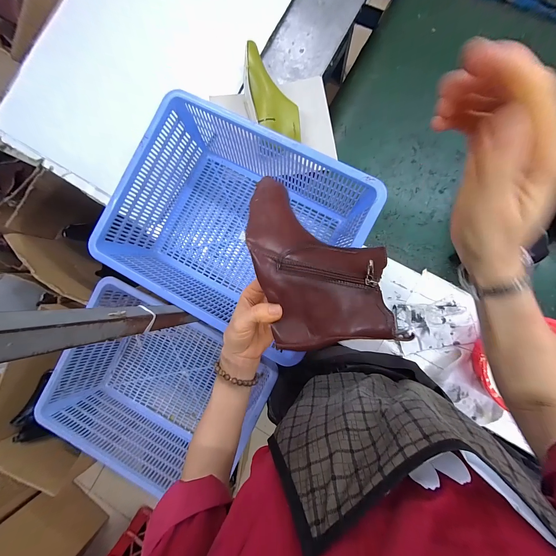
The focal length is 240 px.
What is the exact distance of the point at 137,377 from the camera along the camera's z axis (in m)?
0.687

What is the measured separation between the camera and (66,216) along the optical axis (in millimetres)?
1120

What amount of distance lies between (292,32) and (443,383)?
94.5cm

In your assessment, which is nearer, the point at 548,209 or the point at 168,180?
the point at 548,209

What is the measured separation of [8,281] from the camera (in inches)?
44.02

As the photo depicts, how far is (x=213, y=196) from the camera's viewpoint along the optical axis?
0.607 meters

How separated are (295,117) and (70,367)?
80.9 cm

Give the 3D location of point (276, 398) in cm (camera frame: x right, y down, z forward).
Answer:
(-0.2, 24.2, 47.5)

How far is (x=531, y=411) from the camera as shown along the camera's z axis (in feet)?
0.854

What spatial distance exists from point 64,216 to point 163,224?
2.908 feet

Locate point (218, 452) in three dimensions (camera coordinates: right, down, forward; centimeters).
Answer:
(-8.4, 24.6, 33.5)

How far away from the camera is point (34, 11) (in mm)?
703

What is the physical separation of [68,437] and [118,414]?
11.0cm

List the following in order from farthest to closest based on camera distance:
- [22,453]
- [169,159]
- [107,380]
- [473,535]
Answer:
[22,453], [107,380], [169,159], [473,535]

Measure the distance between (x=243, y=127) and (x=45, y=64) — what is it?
73.5 centimetres

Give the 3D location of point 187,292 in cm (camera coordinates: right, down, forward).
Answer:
(-18.6, 3.0, 48.8)

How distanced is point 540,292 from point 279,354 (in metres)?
0.634

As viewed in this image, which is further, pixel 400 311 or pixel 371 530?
pixel 400 311

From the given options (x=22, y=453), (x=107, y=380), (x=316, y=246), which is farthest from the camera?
(x=22, y=453)

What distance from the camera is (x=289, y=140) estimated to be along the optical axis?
0.438 metres

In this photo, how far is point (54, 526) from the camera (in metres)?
1.041

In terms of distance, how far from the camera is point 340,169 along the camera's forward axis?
17.08 inches

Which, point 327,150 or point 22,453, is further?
point 22,453
